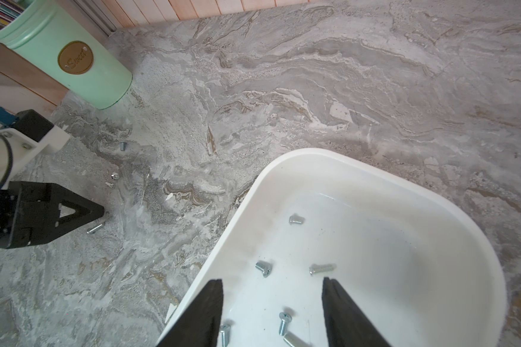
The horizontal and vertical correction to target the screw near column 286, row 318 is 1.1 centimetres right and 10.6 centimetres down.
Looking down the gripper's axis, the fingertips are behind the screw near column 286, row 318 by 4.8 centimetres.
